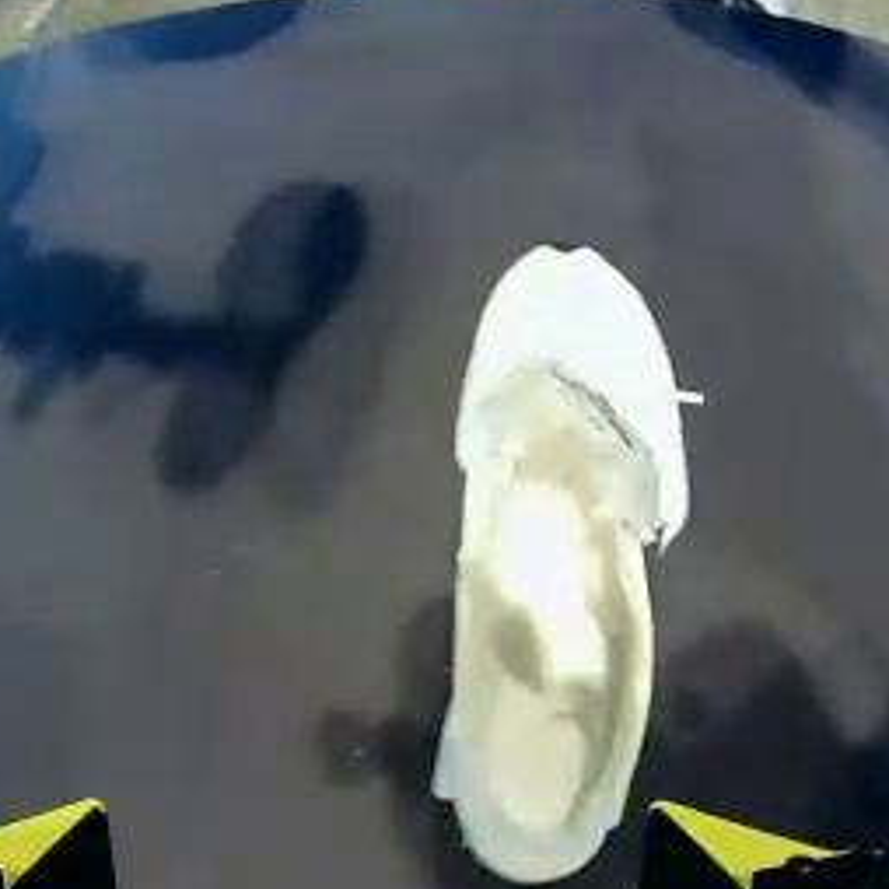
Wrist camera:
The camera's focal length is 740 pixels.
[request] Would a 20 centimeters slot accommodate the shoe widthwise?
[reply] yes
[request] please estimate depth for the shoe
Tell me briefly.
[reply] 26.4 centimeters, roughly.
